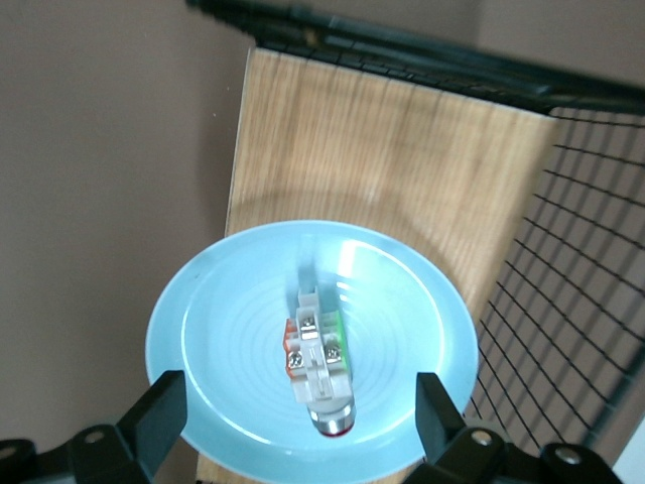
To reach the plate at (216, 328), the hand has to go left.
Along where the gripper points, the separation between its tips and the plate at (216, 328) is 60 millimeters.
